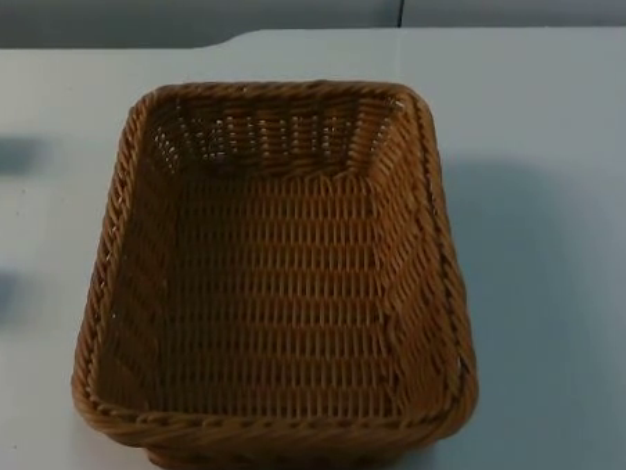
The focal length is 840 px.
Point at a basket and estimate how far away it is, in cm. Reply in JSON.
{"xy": [274, 320], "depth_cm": 51.7}
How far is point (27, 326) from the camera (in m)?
0.533
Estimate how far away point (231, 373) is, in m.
0.491
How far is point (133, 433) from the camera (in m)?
0.397
